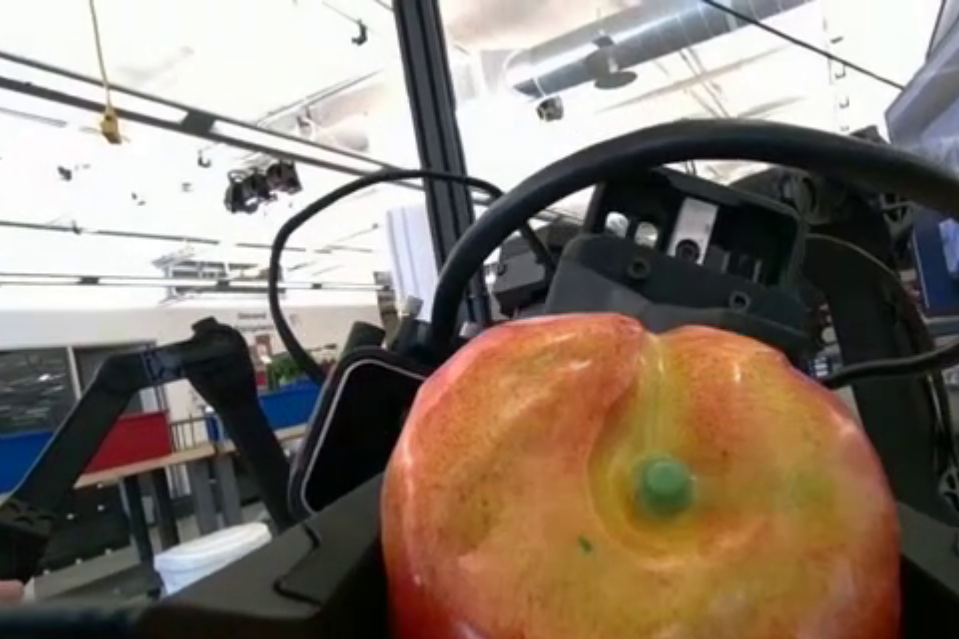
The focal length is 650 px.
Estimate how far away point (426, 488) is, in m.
0.066
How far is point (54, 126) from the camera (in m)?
3.582
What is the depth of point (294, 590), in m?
0.060
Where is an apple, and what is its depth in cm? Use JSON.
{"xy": [640, 536], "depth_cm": 6.5}
